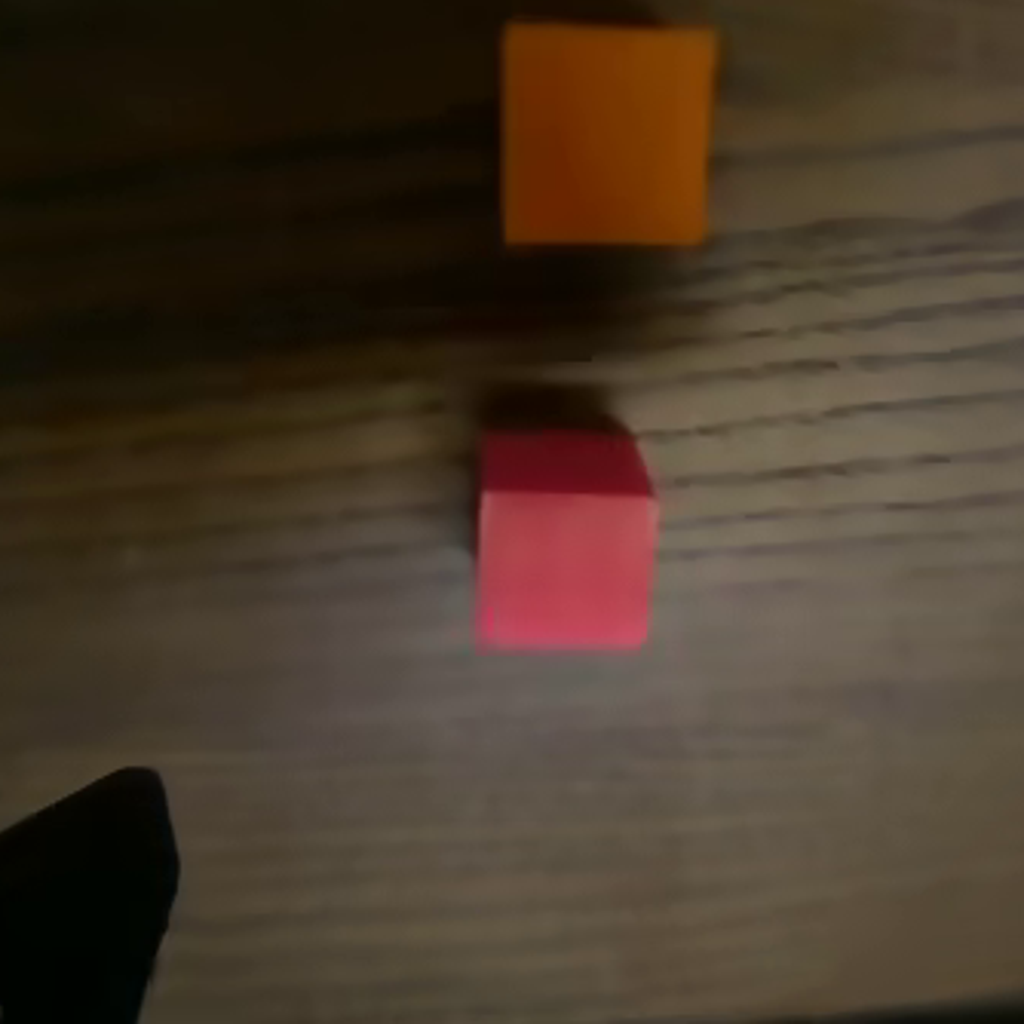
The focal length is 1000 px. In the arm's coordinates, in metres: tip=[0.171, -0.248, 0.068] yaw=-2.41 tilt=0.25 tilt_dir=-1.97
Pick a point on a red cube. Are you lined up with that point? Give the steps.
Red cube: at (568, 516)
Going straight down, the gripper lands at: (561, 585)
Gap right in the image ≈ 0.001 m
Gap up in the image ≈ 0.012 m
Image right, in the arm's axes = (cos(yaw), sin(yaw)) = (cos(-2.41), sin(-2.41)) = (-0.744, -0.668)
Image up, in the arm's axes = (-sin(yaw), cos(yaw)) = (0.668, -0.744)
Move = gap right * image right + gap up * image up = 0.001 * (-0.744, -0.668) + 0.012 * (0.668, -0.744) = (0.007, -0.010) m
Target = tip + move = (0.171, -0.248) + (0.007, -0.010) = (0.178, -0.258) m
Distance to move = sqrt(0.007^2 + (-0.010)^2) = 0.012 m
Lined up (within 0.02 m)? 0.012 < 0.02, so yes
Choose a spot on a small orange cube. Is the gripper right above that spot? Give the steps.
Small orange cube: at (611, 87)
Going straight down, the gripper lands at: (561, 585)
Gap right in the image ≈ 0.008 m
Gap up in the image ≈ 0.070 m
Image right, in the arm's axes = (cos(yaw), sin(yaw)) = (cos(-2.41), sin(-2.41)) = (-0.744, -0.668)
Image up, in the arm's axes = (-sin(yaw), cos(yaw)) = (0.668, -0.744)
Move = gap right * image right + gap up * image up = 0.008 * (-0.744, -0.668) + 0.070 * (0.668, -0.744) = (0.041, -0.057) m
Target = tip + move = (0.171, -0.248) + (0.041, -0.057) = (0.212, -0.305) m
Distance to move = sqrt(0.041^2 + (-0.057)^2) = 0.070 m
Lined up (within 0.02 m)? 0.070 >= 0.02, so no
